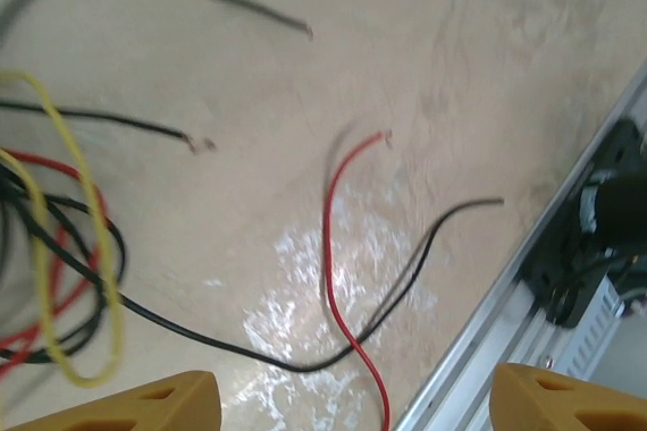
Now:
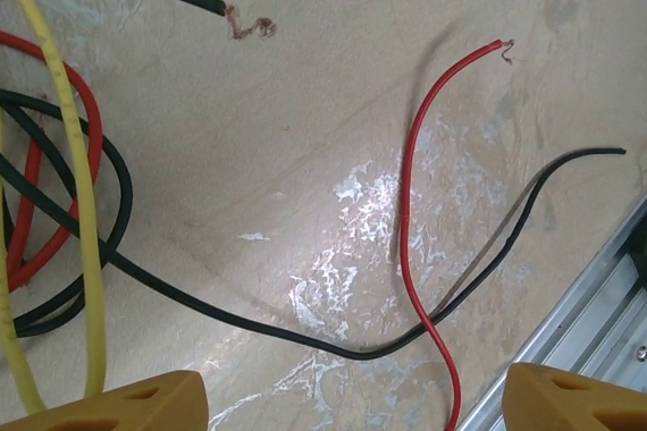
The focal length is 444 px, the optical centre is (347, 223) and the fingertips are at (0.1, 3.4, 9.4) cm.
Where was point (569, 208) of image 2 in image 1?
[464, 247]
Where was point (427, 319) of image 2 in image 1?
[354, 340]
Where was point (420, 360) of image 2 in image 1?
[353, 374]
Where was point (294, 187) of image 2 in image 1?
[243, 245]
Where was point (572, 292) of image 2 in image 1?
[478, 313]
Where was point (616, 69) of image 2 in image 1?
[486, 142]
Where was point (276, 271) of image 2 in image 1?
[232, 308]
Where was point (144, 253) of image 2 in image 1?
[136, 297]
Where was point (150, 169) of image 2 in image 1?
[138, 240]
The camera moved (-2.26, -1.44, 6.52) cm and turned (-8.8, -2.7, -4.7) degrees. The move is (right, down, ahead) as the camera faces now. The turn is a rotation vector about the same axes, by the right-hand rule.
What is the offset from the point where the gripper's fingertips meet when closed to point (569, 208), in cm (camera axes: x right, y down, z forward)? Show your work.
In image 1: (464, 247)
Lens distortion: small
Without the rotation = (464, 247) rotated by (8.8, 2.7, 4.7) degrees = (487, 189)
Disparity in x = 487 − 569 = -82 px
Pixels from centre = 487 − 347 = 140 px
Depth = (focal length × move right − pixels from centre × move ahead) ÷ disparity = (444 × (-2.26) − 140 × 6.52) ÷ (-82) = (-1003.44 − 912.8) ÷ (-82) = -1916.24 ÷ (-82) = 23.4 cm
Right of the camera ≈ 11.9 cm
Down from the camera ≈ -0.8 cm
From the fingertips = (right, down, depth) − fingertips = (11.9, -0.8, 23.4) − (0.1, 3.4, 9.4) = (11.8, -4.2, 14.0) cm
If I closed now, would that point be between the fingertips? no
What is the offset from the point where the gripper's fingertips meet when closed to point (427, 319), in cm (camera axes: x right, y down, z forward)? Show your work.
In image 1: (354, 340)
Lens distortion: small
Without the rotation = (354, 340) rotated by (8.8, 2.7, 4.7) degrees = (368, 271)
Disparity in x = 368 − 427 = -59 px
Pixels from centre = 368 − 347 = 21 px
Depth = (focal length × move right − pixels from centre × move ahead) ÷ disparity = (444 × (-2.26) − 21 × 6.52) ÷ (-59) = (-1003.44 − 136.92) ÷ (-59) = -1140.36 ÷ (-59) = 19.3 cm
Right of the camera = (x − centre x) × depth ÷ focal length = (427 − 347) × 19.3 ÷ 444 = 3.5 cm
Down from the camera = (y − centre y) × depth ÷ focal length = (319 − 223) × 19.3 ÷ 444 = 4.2 cm
From the fingertips = (right, down, depth) − fingertips = (3.5, 4.2, 19.3) − (0.1, 3.4, 9.4) = (3.4, 0.8, 9.9) cm
If I closed now, would that point be between the fingertips? no
